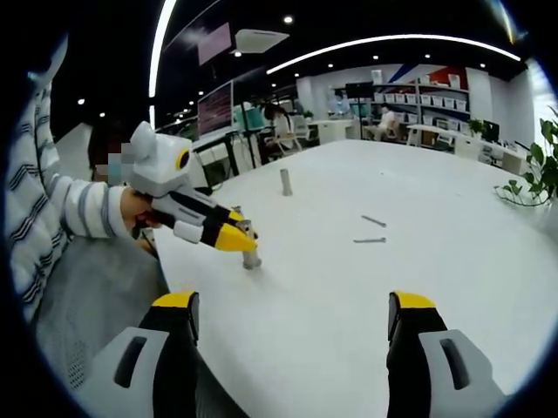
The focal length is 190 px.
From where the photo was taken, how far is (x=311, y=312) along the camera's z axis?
0.601 ft

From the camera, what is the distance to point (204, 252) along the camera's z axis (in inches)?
12.16

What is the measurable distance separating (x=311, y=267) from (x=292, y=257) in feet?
0.121

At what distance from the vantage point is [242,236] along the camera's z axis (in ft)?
0.682

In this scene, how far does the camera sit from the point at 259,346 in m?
0.153

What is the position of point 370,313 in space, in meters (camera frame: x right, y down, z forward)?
(0.089, 0.109, 0.164)

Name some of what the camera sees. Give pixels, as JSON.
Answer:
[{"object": "striped sleeve", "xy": [91, 209]}]

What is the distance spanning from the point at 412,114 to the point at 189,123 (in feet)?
20.580

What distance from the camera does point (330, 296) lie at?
0.197 meters

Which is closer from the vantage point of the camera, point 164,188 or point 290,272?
point 164,188

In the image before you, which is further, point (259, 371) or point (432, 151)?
point (432, 151)

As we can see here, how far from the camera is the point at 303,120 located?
3409 millimetres

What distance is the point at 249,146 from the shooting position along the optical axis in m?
2.010

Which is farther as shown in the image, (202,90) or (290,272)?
(202,90)

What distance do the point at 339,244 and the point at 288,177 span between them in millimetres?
233

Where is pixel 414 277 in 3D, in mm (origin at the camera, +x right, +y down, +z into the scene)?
(163, 82, 187)

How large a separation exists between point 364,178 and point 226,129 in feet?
2.063

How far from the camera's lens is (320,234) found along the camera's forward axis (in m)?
0.304
